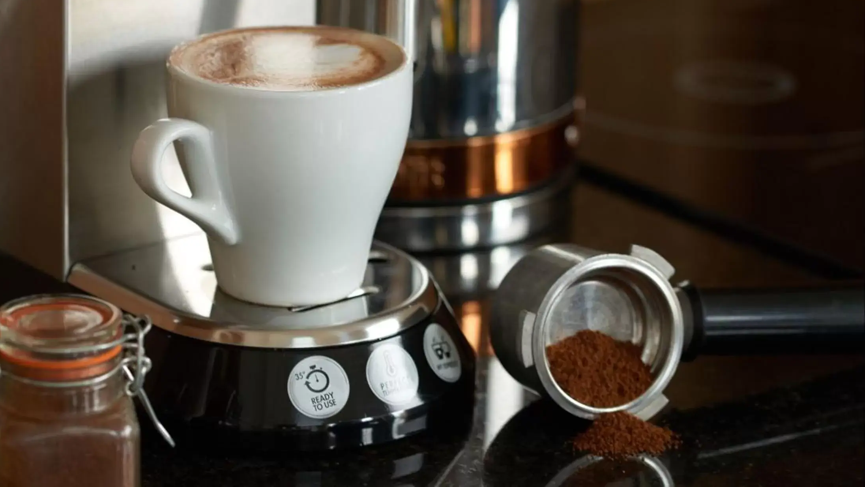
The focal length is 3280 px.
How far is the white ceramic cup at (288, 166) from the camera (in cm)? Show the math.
Opposite edges: (130, 159), (401, 159)
Real size ≈ 9.4 cm
Apparent size = 401 - 130 = 271 px
Depth = focal length * real size / apparent size = 3280 * 9.4 / 271 = 113.8 cm
